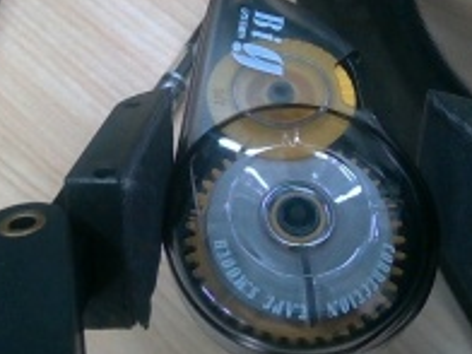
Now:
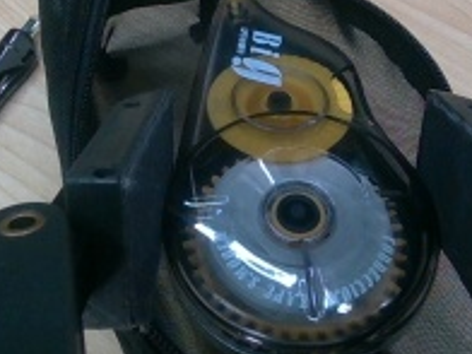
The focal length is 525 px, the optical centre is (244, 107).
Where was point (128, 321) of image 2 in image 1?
on the gripper
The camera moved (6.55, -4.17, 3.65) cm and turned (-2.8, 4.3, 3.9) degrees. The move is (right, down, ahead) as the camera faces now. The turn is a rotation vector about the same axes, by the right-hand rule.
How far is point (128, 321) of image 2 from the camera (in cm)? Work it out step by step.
In image 1: it moves with the camera, so can't triangulate
Estimated depth ≈ 7.8 cm
